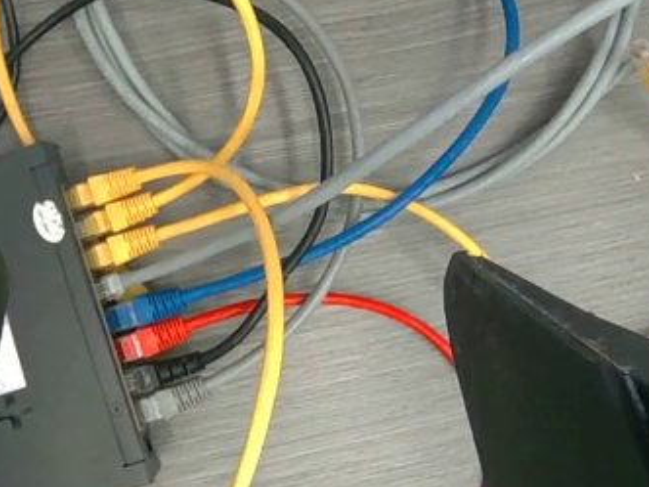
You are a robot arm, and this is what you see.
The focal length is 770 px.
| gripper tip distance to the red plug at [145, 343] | 8.0 inches. |
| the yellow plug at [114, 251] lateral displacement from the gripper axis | Left 2.0 inches. |
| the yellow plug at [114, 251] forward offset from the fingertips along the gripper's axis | 4.3 inches. |
